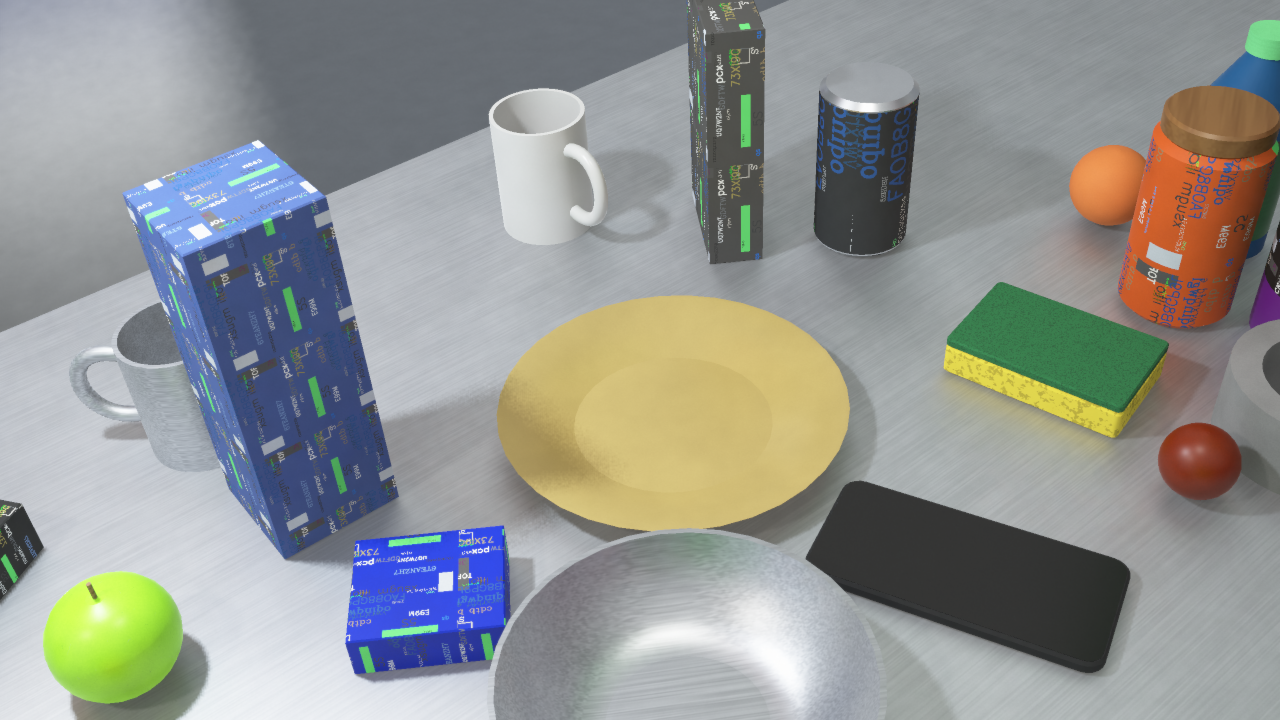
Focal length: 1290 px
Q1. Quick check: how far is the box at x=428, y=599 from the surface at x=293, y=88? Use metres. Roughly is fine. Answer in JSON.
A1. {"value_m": 2.45}

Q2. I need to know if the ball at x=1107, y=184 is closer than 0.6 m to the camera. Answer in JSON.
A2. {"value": false}

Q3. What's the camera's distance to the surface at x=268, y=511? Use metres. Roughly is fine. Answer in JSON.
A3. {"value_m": 0.70}

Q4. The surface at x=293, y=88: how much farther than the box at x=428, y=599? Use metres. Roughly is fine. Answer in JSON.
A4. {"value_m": 2.24}

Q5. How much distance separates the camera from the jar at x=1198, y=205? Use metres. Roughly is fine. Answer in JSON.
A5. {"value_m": 0.78}

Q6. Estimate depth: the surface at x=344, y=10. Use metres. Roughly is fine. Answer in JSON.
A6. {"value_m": 3.21}

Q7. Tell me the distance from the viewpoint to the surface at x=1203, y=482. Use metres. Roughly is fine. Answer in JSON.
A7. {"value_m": 0.70}

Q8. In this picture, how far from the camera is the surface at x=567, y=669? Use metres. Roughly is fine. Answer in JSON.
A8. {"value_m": 0.64}

